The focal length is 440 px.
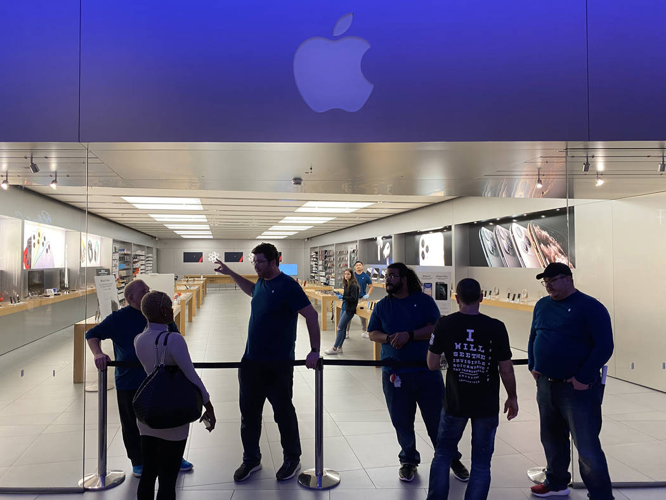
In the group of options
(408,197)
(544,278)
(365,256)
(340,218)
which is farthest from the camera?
(365,256)

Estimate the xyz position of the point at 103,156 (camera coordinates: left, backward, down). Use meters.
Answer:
(1.74, -3.30, -0.71)

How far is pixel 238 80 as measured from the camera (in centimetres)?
289

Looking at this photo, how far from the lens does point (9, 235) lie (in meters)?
4.59

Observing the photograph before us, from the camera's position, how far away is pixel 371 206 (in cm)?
1005

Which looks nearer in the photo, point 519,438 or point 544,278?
point 544,278

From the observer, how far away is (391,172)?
166 inches

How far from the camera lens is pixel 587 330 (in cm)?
265

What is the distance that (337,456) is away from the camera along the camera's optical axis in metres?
3.43

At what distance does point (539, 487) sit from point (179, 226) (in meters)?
15.0

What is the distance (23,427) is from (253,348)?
281cm

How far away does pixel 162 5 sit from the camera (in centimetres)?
286

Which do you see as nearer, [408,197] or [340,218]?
[408,197]

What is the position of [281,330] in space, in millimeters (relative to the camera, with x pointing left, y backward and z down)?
(351, -2998, 551)

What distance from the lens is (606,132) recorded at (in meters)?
2.93

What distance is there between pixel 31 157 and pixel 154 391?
228 cm

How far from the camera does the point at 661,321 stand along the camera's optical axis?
205 inches

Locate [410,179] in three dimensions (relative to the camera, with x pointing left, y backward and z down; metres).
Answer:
(-0.81, -4.56, -0.73)

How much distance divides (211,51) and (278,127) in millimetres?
649

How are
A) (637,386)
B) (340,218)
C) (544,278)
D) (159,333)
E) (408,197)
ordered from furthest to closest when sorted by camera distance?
1. (340,218)
2. (408,197)
3. (637,386)
4. (544,278)
5. (159,333)

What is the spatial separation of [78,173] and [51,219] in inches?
109

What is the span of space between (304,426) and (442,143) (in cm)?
287

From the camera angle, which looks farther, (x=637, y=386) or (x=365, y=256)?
(x=365, y=256)
